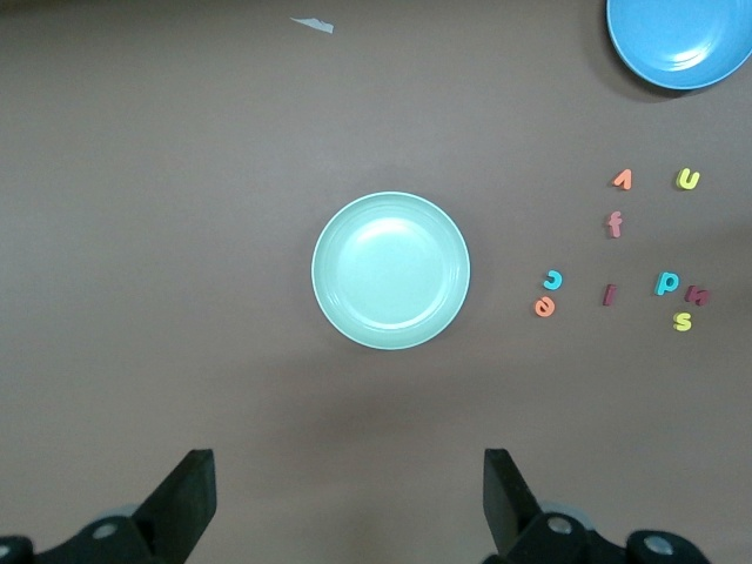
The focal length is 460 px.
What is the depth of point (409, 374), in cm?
60.8
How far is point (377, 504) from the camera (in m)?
0.626
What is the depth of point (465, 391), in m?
0.612
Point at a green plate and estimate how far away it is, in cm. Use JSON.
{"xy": [390, 272], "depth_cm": 58.8}
